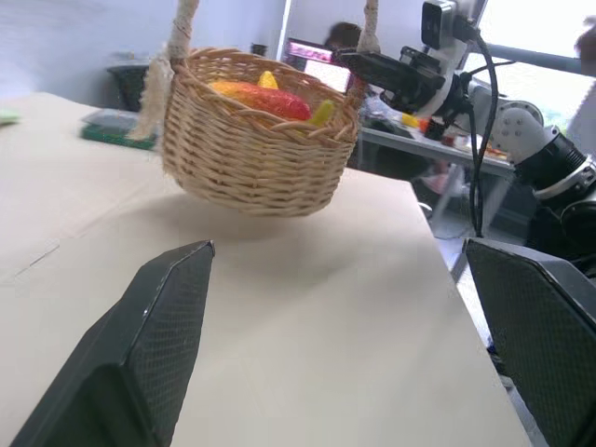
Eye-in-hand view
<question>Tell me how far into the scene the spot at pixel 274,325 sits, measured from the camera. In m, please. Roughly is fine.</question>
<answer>0.28 m</answer>
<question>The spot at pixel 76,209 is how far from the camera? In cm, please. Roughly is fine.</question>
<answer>35 cm</answer>
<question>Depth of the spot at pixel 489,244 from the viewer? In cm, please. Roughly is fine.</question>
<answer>9 cm</answer>
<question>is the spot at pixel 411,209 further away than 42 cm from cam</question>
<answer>Yes</answer>
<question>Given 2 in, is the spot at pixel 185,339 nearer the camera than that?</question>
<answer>No</answer>
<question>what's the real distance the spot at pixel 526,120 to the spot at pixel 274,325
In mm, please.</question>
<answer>340 mm</answer>
